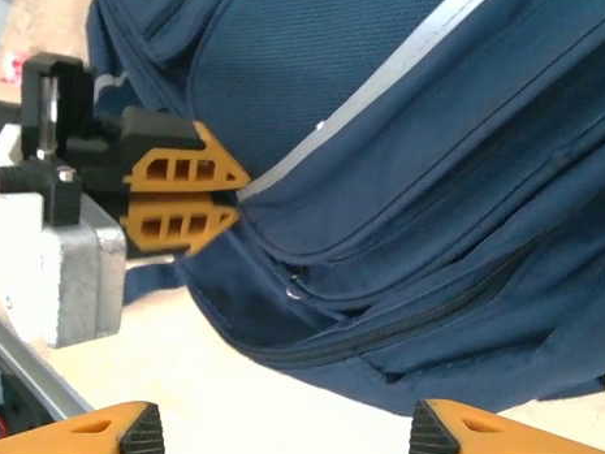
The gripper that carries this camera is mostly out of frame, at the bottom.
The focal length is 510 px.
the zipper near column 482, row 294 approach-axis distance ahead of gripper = 0.085 m.
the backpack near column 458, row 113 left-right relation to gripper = Right.
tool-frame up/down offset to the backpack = Up by 0.039 m.
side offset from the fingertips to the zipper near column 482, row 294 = Right by 0.067 m.
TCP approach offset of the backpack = 0.093 m.
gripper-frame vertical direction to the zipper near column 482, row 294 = Down.
